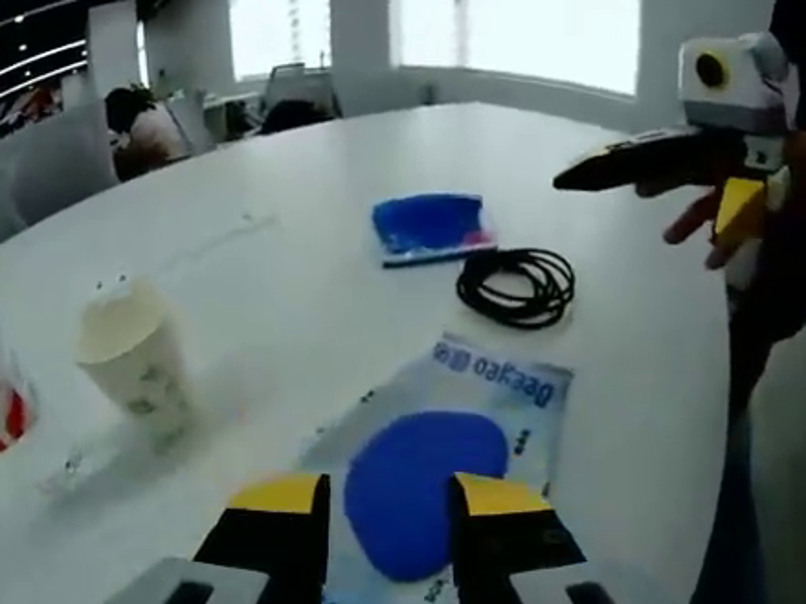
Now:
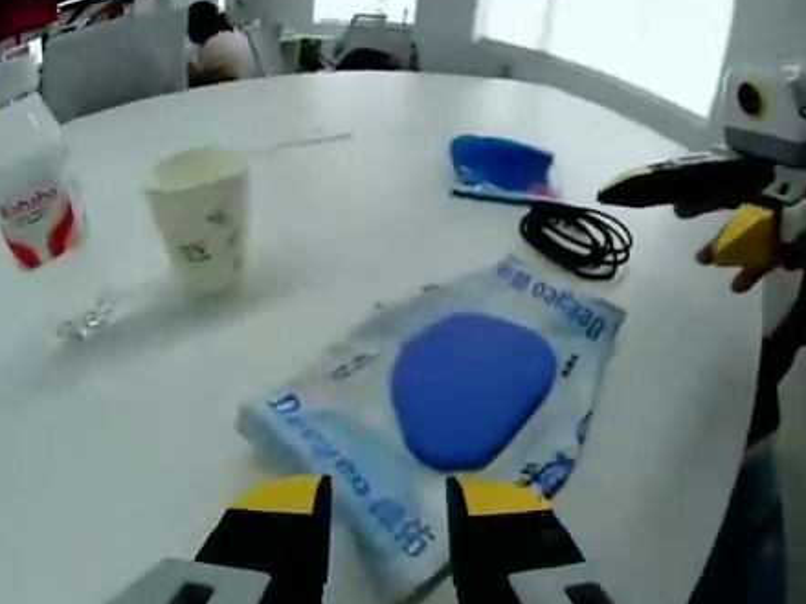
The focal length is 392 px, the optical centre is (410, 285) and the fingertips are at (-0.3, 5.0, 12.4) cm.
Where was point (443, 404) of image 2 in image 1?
[399, 516]
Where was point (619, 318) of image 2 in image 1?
[567, 379]
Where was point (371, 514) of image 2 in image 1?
out of view
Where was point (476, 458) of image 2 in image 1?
[436, 563]
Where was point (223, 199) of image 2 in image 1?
[151, 354]
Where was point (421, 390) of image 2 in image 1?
[376, 507]
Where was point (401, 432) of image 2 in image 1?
[363, 552]
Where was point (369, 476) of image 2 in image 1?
[340, 599]
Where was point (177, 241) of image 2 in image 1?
[122, 399]
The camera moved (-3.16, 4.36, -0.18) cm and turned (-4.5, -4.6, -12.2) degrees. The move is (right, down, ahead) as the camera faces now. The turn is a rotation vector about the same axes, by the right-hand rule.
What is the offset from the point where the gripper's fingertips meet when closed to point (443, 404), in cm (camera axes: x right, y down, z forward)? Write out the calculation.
Match in image 1: (399, 516)
Lens distortion: too large to triangulate
Depth ≈ 18.7 cm
Right of the camera ≈ 1.6 cm
Down from the camera ≈ 5.9 cm
From the fingertips = (right, down, depth) − fingertips = (1.6, 5.9, 18.7) − (-0.3, 5.0, 12.4) = (1.9, 0.9, 6.3) cm
If I closed now, would that point be between the fingertips? no
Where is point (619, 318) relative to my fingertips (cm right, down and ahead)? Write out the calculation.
Match in image 1: (567, 379)
Lens distortion: too large to triangulate
Depth ≈ 24.2 cm
Right of the camera ≈ 14.4 cm
Down from the camera ≈ 2.3 cm
From the fingertips = (right, down, depth) − fingertips = (14.4, 2.3, 24.2) − (-0.3, 5.0, 12.4) = (14.7, -2.7, 11.8) cm
If I closed now, would that point be between the fingertips? no
